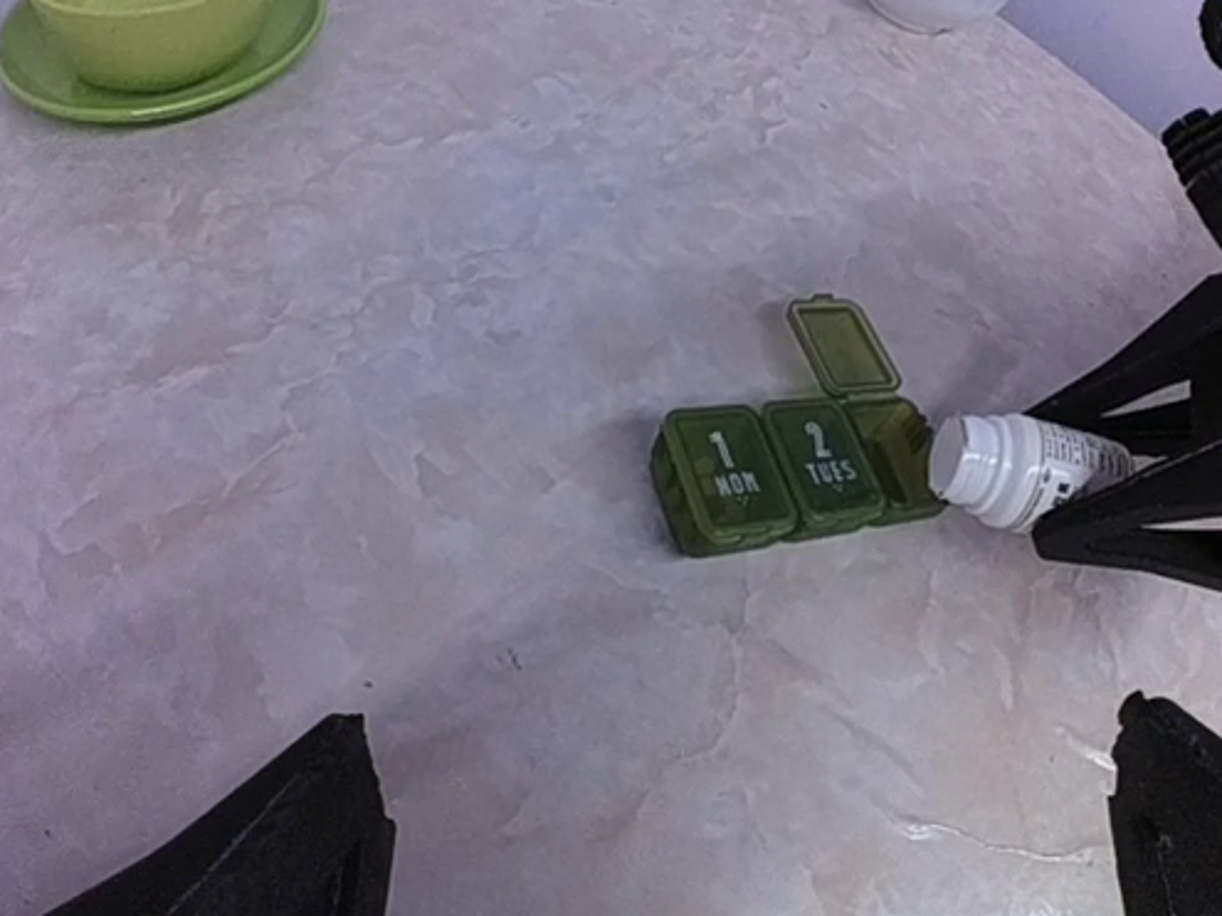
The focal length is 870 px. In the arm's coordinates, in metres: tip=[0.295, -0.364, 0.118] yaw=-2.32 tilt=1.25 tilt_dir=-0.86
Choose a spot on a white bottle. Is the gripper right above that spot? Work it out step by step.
White bottle: pixel (1005, 467)
Going straight down, the gripper lands at: (596, 886)
Gap right in the image: about 0.096 m
Gap up in the image: about 0.105 m
Image right, in the arm's axes = (cos(yaw), sin(yaw)) = (cos(-2.32), sin(-2.32)) = (-0.681, -0.732)
Image up, in the arm's axes = (-sin(yaw), cos(yaw)) = (0.732, -0.681)
Move = gap right * image right + gap up * image up = 0.096 * (-0.681, -0.732) + 0.105 * (0.732, -0.681) = (0.011, -0.142) m
New position = tip + move = (0.295, -0.364) + (0.011, -0.142) = (0.306, -0.506) m
Length of the move = sqrt(0.011^2 + (-0.142)^2) = 0.142 m
Lined up (within 0.02 m)? 0.142 >= 0.02, so no
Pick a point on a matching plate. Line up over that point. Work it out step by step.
Matching plate: pixel (38, 75)
Going straight down, the gripper lands at: (596, 886)
Gap right in the image: about -0.261 m
Gap up in the image: about 0.227 m
Image right, in the arm's axes = (cos(yaw), sin(yaw)) = (cos(-2.32), sin(-2.32)) = (-0.681, -0.732)
Image up, in the arm's axes = (-sin(yaw), cos(yaw)) = (0.732, -0.681)
Move = gap right * image right + gap up * image up = -0.261 * (-0.681, -0.732) + 0.227 * (0.732, -0.681) = (0.344, 0.036) m
New position = tip + move = (0.295, -0.364) + (0.344, 0.036) = (0.639, -0.328) m
Length of the move = sqrt(0.344^2 + 0.036^2) = 0.346 m
Lined up already (within 0.02 m)? 0.346 >= 0.02, so no
